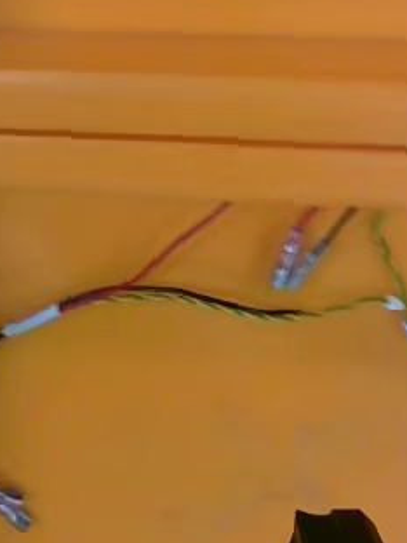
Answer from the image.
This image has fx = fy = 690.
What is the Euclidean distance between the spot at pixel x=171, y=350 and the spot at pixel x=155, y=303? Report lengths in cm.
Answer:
2.0 cm
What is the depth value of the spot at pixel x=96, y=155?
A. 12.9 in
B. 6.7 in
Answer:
B
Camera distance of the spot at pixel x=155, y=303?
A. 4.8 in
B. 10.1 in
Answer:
B
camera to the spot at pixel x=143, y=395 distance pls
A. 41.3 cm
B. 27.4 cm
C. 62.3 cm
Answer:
B
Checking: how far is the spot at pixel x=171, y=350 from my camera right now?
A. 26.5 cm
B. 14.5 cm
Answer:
A
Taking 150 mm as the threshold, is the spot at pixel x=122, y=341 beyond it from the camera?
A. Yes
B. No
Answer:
A
